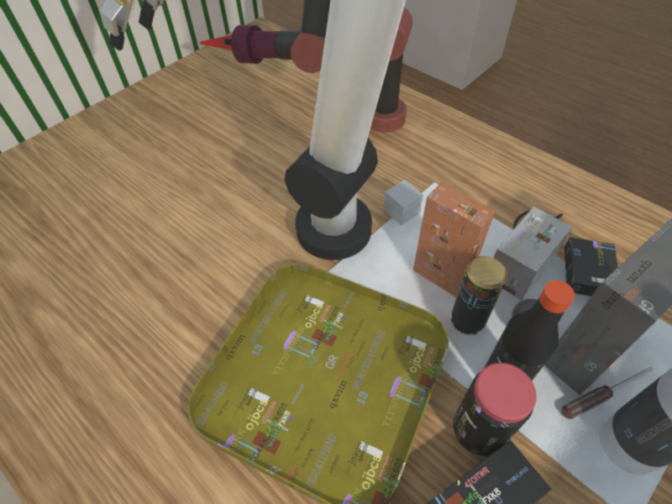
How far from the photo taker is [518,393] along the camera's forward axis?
0.53 meters

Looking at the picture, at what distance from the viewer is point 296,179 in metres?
0.71

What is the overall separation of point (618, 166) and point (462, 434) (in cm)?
163.0

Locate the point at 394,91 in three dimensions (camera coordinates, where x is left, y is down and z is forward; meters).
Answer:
(-0.116, -0.319, 0.965)

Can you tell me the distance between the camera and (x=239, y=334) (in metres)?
0.74

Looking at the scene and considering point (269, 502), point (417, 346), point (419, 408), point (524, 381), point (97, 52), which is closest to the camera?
point (524, 381)

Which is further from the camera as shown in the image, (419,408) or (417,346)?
(417,346)

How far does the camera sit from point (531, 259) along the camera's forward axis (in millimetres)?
717

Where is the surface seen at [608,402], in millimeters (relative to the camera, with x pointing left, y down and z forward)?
(-373, 206, 666)

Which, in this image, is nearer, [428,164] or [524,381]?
[524,381]

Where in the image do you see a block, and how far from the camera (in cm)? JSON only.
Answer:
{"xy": [402, 202], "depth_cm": 83.4}

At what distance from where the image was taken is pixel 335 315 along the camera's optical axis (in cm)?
75.3

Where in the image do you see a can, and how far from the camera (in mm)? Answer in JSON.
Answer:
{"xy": [478, 294], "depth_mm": 642}

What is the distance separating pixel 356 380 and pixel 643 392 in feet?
1.14

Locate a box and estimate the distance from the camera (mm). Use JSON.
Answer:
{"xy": [616, 313], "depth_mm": 543}

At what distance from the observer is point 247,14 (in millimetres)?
1290

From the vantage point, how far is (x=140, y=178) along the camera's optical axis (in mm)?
953

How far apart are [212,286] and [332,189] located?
0.883 feet

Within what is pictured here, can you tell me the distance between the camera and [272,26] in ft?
4.25

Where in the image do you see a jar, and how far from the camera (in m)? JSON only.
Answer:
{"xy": [494, 408], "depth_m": 0.524}

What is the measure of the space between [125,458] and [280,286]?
0.32 metres
